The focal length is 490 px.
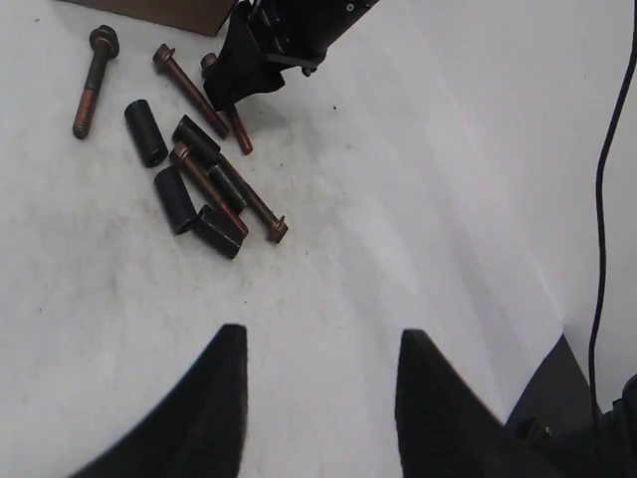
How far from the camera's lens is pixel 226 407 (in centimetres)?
9.5

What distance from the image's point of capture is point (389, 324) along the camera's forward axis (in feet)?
1.200

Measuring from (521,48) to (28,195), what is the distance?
0.545 m

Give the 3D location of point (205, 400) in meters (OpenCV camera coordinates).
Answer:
(-0.020, 0.032, 0.086)

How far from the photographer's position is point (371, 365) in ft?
1.099

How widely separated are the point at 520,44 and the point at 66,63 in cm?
49.8

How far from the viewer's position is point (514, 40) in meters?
0.586

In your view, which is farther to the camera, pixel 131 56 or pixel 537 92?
pixel 537 92

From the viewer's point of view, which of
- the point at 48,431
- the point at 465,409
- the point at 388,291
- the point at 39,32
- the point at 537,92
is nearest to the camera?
the point at 465,409

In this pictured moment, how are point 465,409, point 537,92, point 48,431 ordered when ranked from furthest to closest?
point 537,92
point 48,431
point 465,409

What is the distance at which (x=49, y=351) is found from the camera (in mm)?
216

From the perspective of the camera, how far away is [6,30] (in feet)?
0.873

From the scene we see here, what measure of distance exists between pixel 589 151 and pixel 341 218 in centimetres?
32.8

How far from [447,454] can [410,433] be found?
0.076 feet

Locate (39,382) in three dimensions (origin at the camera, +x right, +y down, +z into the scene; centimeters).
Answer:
(-11.7, 6.9, 20.8)

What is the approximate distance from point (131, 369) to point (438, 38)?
1.861ft

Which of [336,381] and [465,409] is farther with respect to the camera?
[336,381]

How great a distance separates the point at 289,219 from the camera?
347 mm

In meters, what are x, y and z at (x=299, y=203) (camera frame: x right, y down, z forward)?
(-0.015, -0.011, 0.362)

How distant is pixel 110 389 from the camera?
0.741 ft

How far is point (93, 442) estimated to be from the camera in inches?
8.24

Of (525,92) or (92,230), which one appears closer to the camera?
(92,230)

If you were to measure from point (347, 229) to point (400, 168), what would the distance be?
125mm
